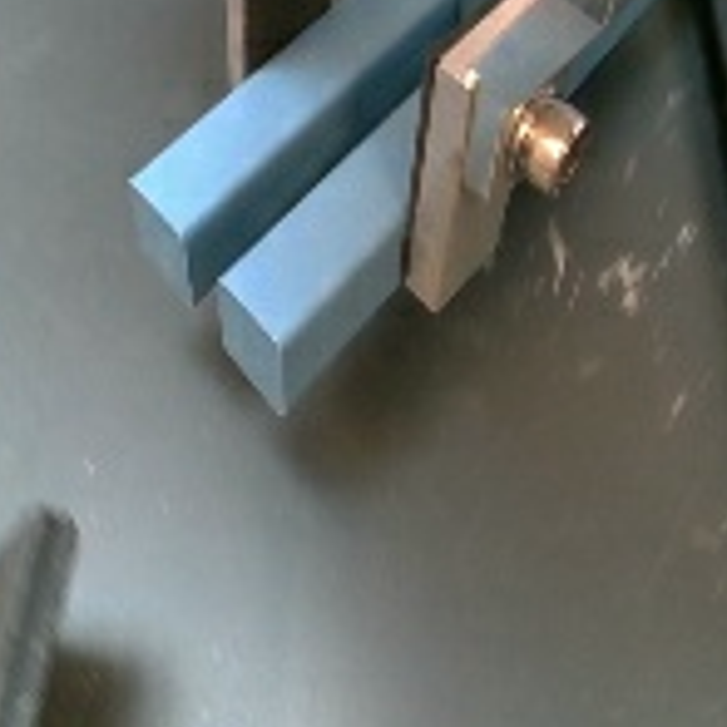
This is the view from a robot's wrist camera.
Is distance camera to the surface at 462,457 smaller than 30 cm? yes
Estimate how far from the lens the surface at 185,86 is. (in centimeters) 19.4
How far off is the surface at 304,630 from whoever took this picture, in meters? 0.135
